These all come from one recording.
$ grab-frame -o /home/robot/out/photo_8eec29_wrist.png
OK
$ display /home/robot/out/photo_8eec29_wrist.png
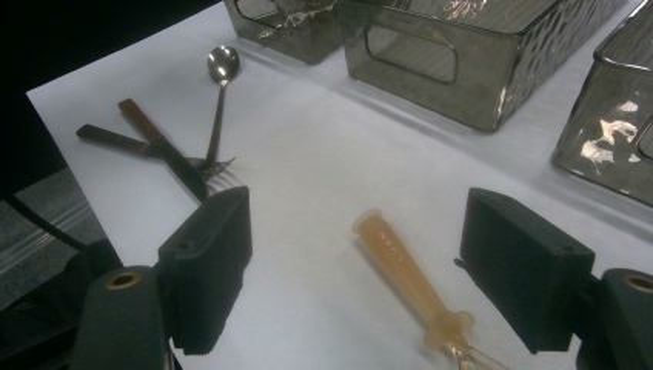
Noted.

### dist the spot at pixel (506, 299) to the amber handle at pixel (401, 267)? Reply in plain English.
Straight-line distance, the spot at pixel (506, 299) to the amber handle at pixel (401, 267): 102 mm.

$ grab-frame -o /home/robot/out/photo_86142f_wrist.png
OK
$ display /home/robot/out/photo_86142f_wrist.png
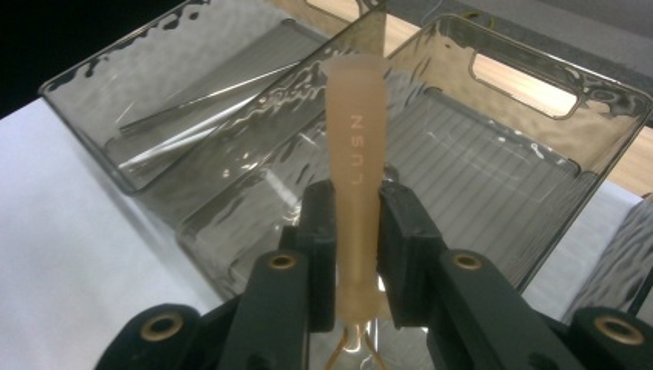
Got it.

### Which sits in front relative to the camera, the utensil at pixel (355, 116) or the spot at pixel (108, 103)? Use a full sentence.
Between the utensil at pixel (355, 116) and the spot at pixel (108, 103), the one more in the foreground is the utensil at pixel (355, 116).

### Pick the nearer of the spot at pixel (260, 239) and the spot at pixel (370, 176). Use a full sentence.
Of the two, the spot at pixel (260, 239) and the spot at pixel (370, 176), the one nearest the camera is the spot at pixel (370, 176).

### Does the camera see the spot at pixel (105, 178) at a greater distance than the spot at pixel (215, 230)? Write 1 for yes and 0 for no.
1

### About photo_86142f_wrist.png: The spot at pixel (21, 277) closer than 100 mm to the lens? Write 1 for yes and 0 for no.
0

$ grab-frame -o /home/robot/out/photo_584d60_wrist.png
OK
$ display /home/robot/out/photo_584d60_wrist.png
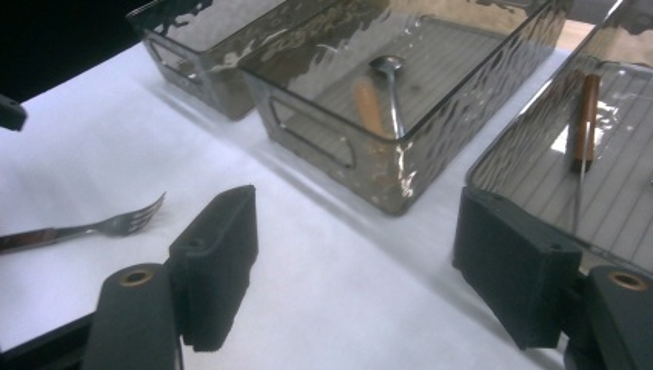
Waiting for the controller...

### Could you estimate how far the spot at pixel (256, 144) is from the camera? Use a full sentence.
The image puts the spot at pixel (256, 144) at a depth of 309 mm.

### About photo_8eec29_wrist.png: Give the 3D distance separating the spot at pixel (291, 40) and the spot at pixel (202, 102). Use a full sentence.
The actual distance between the spot at pixel (291, 40) and the spot at pixel (202, 102) is close to 112 mm.

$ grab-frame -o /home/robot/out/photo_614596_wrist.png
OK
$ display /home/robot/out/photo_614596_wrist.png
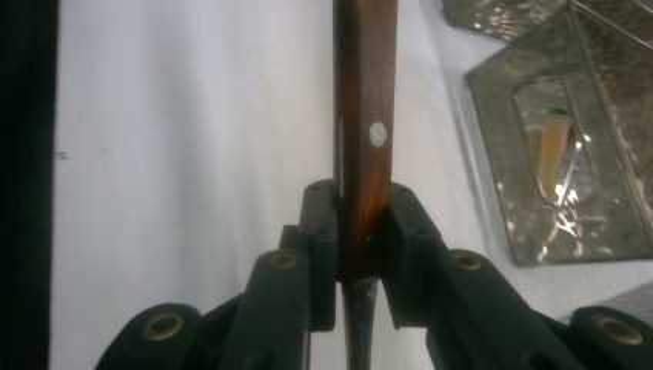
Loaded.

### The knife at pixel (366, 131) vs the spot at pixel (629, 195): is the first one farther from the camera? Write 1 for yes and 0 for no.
0

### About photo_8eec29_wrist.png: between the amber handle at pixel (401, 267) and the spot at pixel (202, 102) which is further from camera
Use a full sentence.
Ranking the amber handle at pixel (401, 267) and the spot at pixel (202, 102) by depth, the farther comes out as the spot at pixel (202, 102).

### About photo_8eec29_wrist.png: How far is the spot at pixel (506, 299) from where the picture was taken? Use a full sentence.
The estimated depth of the spot at pixel (506, 299) from the camera is 82 mm.

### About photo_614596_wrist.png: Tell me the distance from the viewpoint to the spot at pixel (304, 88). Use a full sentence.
The range from the camera to the spot at pixel (304, 88) is 178 mm.

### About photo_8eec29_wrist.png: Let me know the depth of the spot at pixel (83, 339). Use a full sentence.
Judging by eye, the spot at pixel (83, 339) is 49 mm from the camera.

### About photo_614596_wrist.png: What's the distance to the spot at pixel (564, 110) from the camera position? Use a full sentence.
The camera depth at the spot at pixel (564, 110) is 196 mm.

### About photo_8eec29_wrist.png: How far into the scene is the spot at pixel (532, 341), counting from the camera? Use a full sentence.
Looking through the camera, the spot at pixel (532, 341) is about 73 mm away.

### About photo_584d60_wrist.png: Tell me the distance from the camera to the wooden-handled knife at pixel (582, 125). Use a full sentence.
The wooden-handled knife at pixel (582, 125) has a depth from the camera of 243 mm.

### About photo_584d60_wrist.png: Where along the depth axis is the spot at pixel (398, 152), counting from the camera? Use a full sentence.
The distance between the lens and the spot at pixel (398, 152) is 183 mm.

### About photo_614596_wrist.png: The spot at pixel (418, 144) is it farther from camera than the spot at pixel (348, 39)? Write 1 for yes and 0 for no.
1

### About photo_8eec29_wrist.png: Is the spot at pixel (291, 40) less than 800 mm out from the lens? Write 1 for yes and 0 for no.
1

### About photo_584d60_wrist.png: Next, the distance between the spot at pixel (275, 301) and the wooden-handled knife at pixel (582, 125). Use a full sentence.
Going straight from the spot at pixel (275, 301) to the wooden-handled knife at pixel (582, 125) covers 252 mm.

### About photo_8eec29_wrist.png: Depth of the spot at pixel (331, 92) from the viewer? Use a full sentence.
Along the camera's viewing axis, the spot at pixel (331, 92) is 315 mm out.

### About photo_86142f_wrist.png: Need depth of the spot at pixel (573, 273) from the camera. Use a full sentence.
The spot at pixel (573, 273) lies at roughly 227 mm from the camera.

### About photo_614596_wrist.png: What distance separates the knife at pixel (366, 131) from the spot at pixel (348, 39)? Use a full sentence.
Taking depth into account, the knife at pixel (366, 131) and the spot at pixel (348, 39) are 20 mm apart.

